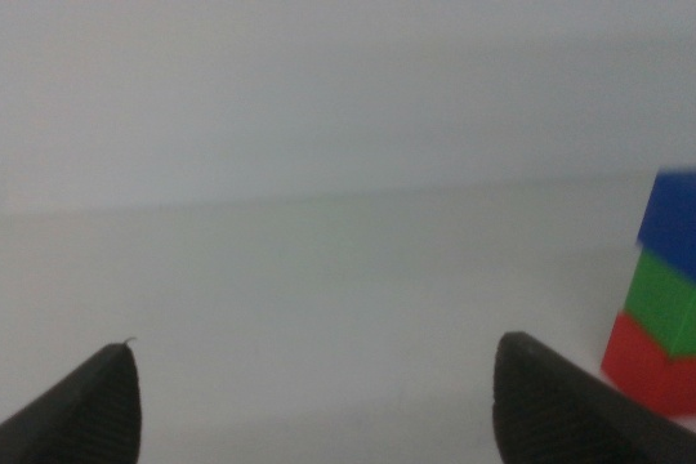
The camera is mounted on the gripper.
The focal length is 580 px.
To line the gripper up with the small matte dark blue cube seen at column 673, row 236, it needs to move 201 millimeters right.
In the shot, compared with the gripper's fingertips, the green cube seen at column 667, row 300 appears higher.
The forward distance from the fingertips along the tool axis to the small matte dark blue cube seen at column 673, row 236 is 193 millimeters.
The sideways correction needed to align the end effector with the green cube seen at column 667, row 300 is 204 millimeters right.
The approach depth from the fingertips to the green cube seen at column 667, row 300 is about 189 millimeters.
